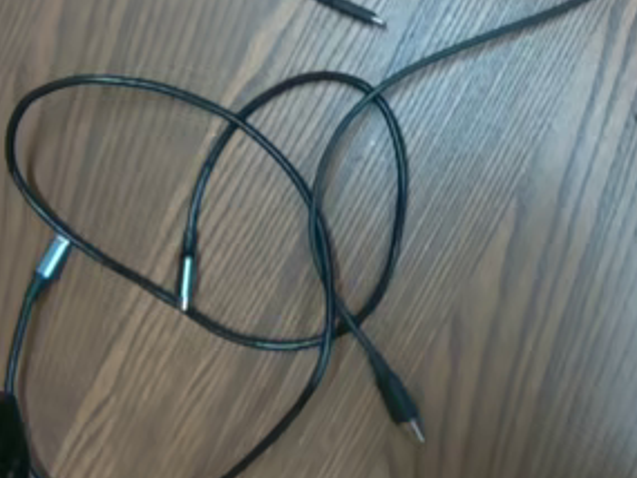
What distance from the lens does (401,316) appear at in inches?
15.35

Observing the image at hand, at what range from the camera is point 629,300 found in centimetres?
36.2

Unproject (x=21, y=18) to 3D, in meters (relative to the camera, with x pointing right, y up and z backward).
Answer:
(-0.169, 0.127, -0.426)

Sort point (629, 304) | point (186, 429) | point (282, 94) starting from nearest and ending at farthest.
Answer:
point (629, 304)
point (282, 94)
point (186, 429)

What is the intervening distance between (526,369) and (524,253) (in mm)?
61

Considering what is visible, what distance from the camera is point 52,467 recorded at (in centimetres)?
44.5

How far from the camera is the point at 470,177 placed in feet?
1.229

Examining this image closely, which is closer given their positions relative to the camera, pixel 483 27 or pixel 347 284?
pixel 483 27

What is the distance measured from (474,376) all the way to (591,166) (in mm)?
126

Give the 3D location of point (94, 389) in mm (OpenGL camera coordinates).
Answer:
(-125, -85, -434)

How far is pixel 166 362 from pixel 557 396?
0.703 ft

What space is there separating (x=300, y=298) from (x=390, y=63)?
13.5cm

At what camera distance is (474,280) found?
379mm

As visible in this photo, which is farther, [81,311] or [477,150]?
[81,311]

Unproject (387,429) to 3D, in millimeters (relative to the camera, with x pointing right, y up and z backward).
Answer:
(38, -102, -397)

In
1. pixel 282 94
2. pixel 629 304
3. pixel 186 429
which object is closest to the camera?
pixel 629 304

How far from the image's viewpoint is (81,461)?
0.440 m

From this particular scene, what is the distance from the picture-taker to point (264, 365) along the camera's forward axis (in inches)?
16.13

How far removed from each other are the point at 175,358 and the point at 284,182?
0.117 metres

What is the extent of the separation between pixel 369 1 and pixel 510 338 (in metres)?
0.193

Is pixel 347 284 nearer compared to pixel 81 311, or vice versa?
pixel 347 284

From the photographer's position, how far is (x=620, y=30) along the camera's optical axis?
35.0 centimetres

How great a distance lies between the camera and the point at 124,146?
0.418 metres
